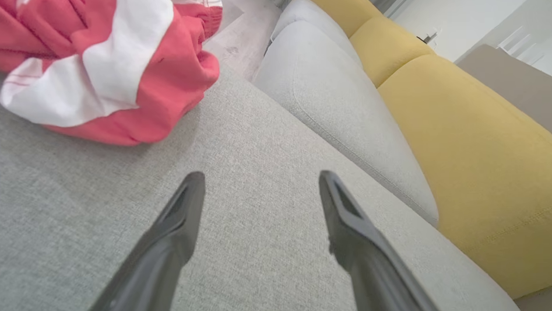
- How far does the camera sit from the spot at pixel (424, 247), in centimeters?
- 40.1 cm
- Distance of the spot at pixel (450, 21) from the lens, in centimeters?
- 206.5 cm
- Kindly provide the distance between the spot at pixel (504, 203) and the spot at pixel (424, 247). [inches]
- 19.2 in
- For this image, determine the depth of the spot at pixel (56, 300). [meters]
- 0.119 m
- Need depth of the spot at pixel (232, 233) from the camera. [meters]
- 0.200 m
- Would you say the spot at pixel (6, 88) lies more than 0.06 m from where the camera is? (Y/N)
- Y
